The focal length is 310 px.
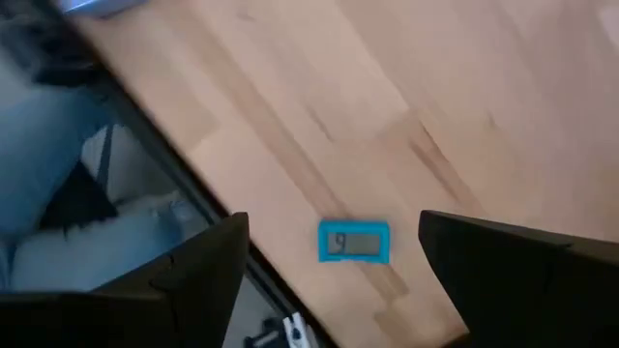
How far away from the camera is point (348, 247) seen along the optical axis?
11.05 inches

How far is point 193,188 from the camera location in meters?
0.297

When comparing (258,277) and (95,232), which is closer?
(258,277)

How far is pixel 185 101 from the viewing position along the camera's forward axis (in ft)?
0.930

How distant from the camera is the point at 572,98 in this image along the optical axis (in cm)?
24.1

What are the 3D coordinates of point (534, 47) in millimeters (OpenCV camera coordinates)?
(172, -95, 236)

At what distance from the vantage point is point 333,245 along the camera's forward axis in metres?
0.282

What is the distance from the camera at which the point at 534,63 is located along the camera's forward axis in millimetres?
239

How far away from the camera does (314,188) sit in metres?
0.286

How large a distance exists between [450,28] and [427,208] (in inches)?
5.78

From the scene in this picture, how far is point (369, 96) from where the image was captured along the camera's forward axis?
0.855ft

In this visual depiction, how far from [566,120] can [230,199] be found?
290 mm

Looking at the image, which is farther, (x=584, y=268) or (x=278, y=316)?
(x=278, y=316)

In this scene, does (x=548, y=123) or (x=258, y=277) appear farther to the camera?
(x=258, y=277)

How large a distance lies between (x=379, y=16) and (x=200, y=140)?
186 millimetres

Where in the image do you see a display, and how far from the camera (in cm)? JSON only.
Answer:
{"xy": [355, 242], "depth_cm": 27.9}

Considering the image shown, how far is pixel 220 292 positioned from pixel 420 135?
22.4cm

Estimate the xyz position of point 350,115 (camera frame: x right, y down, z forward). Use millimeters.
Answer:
(36, -49, 266)
